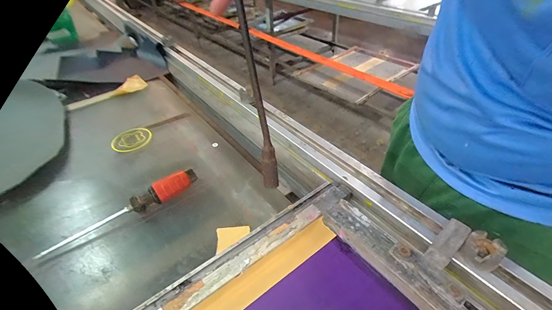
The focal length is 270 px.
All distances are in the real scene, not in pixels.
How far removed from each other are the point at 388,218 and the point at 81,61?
3.136 feet

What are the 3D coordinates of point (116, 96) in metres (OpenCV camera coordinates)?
(-0.412, -0.152, 0.703)

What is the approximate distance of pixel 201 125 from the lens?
1.993ft

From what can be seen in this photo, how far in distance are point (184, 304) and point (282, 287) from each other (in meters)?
0.115

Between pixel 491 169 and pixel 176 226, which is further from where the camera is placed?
pixel 176 226

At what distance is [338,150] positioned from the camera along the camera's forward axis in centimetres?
47.8

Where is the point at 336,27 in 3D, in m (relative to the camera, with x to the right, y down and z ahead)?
(0.489, -1.037, 2.204)

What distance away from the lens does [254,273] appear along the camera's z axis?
34.7 cm

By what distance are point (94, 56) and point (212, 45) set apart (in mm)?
1921

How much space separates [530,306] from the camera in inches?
11.03

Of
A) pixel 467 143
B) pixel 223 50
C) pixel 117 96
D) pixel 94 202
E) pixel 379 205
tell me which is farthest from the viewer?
pixel 223 50

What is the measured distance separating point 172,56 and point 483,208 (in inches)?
34.63

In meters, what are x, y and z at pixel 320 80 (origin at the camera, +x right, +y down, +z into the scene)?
(0.306, -0.510, 1.860)

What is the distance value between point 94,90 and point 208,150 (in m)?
0.446

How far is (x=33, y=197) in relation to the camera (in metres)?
0.444

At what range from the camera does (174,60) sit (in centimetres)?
85.7

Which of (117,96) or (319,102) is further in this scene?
(319,102)

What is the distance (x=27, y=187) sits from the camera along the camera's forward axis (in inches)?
18.00

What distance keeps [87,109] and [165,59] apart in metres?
0.295

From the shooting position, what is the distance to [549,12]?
173 millimetres

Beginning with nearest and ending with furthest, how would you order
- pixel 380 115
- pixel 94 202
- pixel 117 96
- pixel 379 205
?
pixel 379 205, pixel 94 202, pixel 117 96, pixel 380 115

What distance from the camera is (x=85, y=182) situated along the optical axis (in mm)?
484

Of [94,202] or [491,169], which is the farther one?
[94,202]
